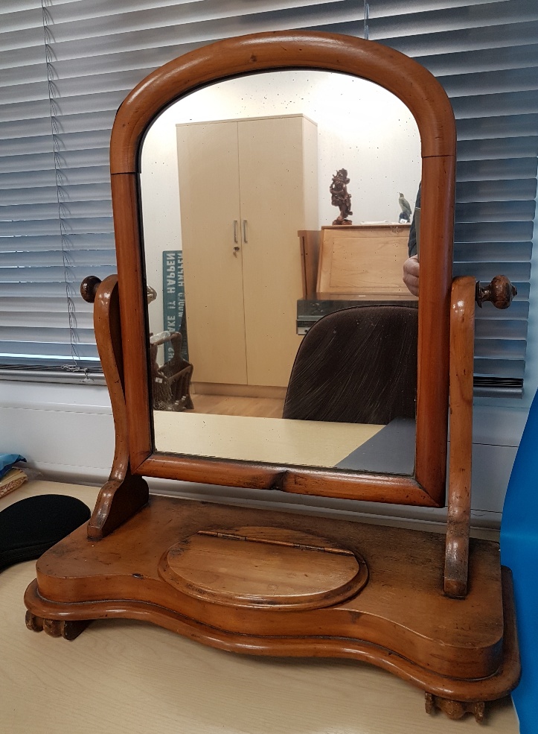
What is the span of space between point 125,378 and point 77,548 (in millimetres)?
218

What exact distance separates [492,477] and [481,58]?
0.54m

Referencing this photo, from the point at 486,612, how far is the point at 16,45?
1.07m

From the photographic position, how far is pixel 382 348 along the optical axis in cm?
70

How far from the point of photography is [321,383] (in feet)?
2.40

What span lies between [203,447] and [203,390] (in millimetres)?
75

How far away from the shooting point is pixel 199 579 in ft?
2.15

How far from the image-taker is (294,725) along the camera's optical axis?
58cm

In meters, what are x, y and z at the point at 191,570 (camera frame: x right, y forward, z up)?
(-0.08, 0.67, -0.22)

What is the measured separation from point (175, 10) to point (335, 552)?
30.8 inches

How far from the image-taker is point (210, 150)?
718 millimetres

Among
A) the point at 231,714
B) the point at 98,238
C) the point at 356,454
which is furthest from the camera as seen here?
the point at 98,238

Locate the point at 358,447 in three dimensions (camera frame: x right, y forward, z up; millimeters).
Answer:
(105, 721, -94)

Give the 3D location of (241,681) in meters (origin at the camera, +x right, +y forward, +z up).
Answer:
(-0.03, 0.64, -0.33)

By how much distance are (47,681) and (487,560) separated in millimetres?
494

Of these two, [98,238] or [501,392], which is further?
[98,238]

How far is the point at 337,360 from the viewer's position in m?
0.72

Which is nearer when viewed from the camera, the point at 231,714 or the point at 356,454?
the point at 231,714

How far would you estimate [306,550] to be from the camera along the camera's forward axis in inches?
27.7

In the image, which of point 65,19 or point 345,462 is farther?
point 65,19

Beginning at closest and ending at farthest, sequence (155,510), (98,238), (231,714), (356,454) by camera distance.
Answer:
(231,714) → (356,454) → (155,510) → (98,238)

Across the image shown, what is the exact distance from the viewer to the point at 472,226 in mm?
805

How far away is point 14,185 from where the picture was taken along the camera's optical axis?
1.07 m
